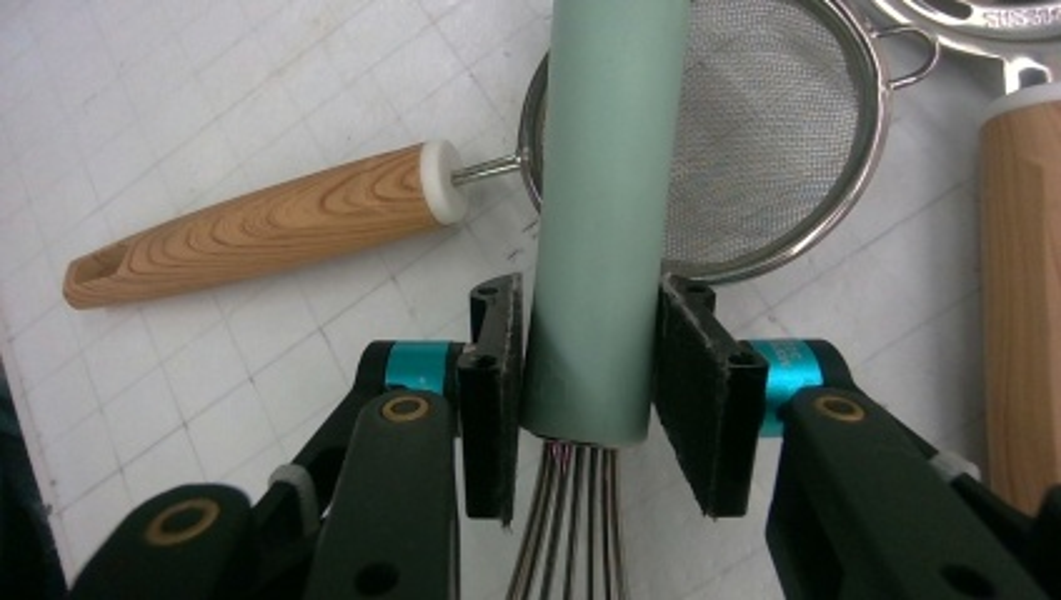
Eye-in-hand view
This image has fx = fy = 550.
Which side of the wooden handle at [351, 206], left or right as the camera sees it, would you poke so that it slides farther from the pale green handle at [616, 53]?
Right
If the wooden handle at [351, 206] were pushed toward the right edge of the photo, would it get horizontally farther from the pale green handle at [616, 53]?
No
